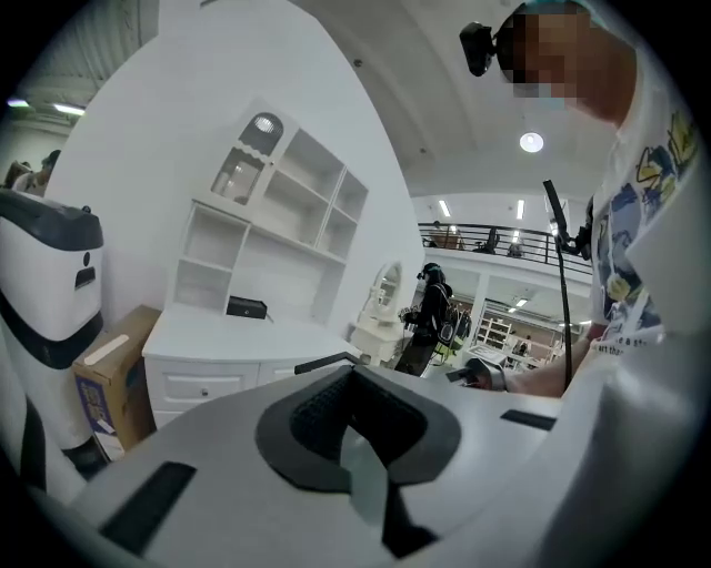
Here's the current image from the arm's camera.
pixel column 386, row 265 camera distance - 1.92 meters
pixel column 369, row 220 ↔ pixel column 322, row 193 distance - 0.63 meters
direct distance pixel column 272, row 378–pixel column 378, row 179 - 1.84 meters
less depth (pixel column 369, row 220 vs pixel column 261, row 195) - pixel column 261, row 195
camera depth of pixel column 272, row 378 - 0.56 meters
